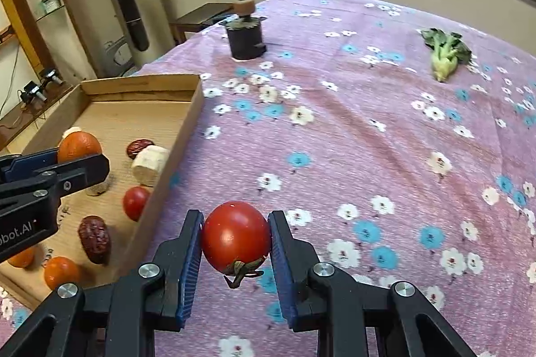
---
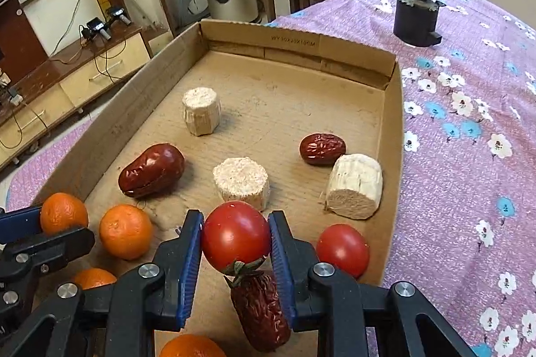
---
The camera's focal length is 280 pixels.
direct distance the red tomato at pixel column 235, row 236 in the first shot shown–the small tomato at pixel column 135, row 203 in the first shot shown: 5.8 in
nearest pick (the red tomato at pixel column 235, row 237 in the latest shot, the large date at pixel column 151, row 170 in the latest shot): The red tomato
